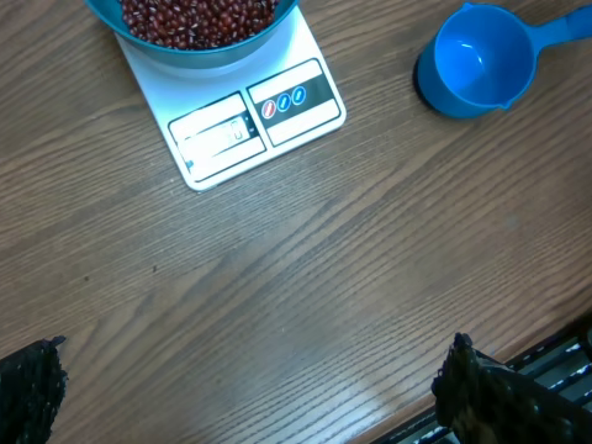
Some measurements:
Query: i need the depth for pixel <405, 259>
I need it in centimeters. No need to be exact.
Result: 37
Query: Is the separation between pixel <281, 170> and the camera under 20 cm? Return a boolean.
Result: False
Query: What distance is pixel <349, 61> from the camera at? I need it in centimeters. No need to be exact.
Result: 37
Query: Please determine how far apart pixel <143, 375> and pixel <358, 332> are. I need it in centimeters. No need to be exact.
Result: 19
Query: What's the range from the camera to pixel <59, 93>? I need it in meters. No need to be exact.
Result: 0.33
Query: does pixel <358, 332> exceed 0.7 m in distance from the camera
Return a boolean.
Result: False
